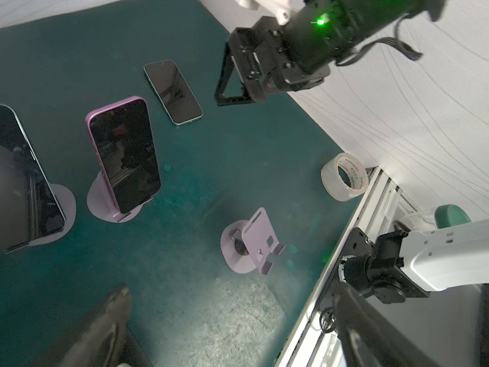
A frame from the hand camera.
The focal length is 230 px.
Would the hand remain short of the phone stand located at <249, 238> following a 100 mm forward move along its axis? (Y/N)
Y
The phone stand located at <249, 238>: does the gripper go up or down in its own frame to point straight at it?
down
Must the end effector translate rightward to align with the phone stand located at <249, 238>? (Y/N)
Y
